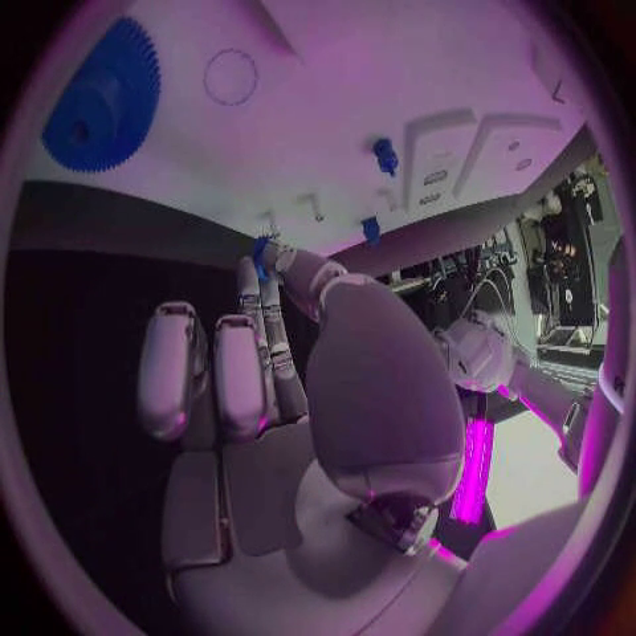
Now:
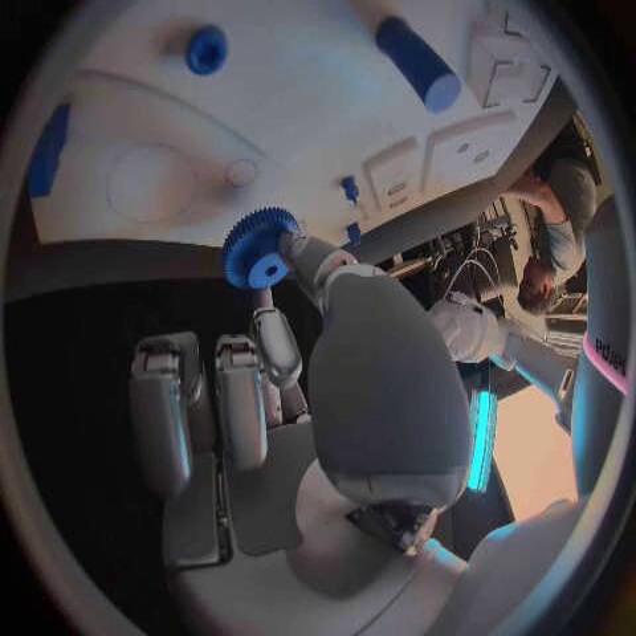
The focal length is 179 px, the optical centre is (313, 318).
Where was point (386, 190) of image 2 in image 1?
[423, 175]
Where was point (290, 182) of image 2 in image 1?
[309, 120]
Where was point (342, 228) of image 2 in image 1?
[359, 221]
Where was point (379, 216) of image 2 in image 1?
[403, 215]
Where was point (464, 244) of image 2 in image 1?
[468, 266]
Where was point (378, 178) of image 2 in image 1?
[421, 151]
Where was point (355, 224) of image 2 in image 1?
[375, 219]
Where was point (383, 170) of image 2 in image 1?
[431, 142]
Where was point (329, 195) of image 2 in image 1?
[356, 162]
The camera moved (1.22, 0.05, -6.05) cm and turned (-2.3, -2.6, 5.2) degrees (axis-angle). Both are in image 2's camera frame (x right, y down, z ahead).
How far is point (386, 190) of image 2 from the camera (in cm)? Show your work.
In image 1: (423, 175)
Lens distortion: too large to triangulate
Depth ≈ 17.4 cm
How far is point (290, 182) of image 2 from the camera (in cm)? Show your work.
In image 1: (309, 120)
Lens distortion: too large to triangulate
Depth ≈ 13.3 cm
